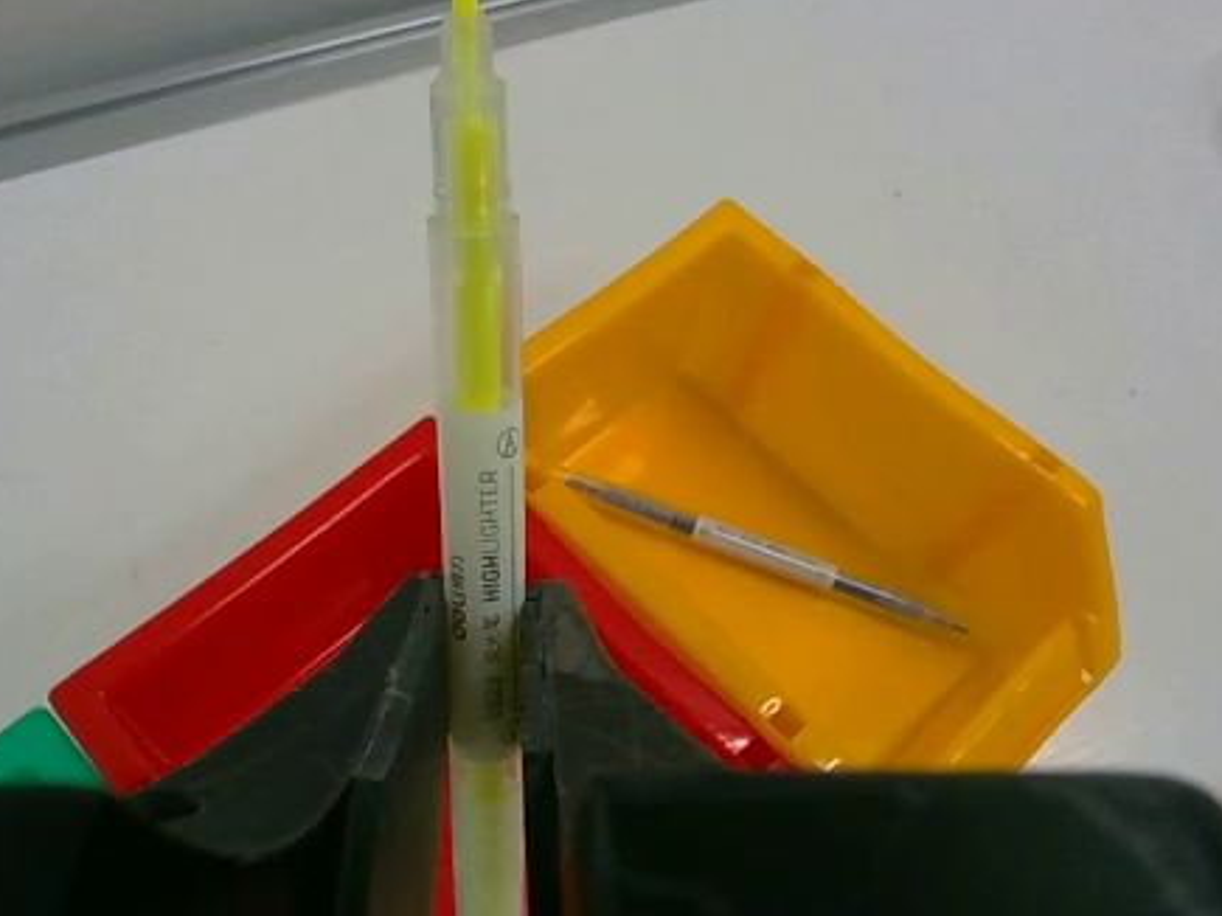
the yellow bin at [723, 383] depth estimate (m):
0.379
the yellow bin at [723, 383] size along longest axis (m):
0.178
